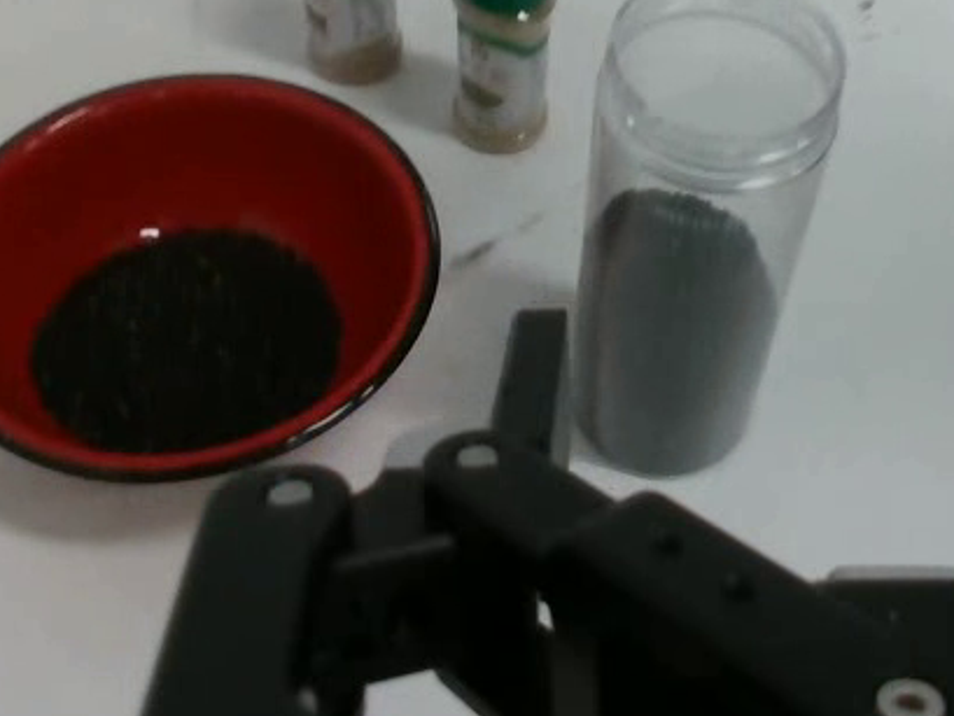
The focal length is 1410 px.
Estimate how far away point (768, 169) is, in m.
0.352
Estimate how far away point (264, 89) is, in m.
0.493
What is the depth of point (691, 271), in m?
0.382
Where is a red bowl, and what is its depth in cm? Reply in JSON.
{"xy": [148, 157], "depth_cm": 49.7}
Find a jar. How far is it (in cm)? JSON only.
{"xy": [724, 68], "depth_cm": 36.3}
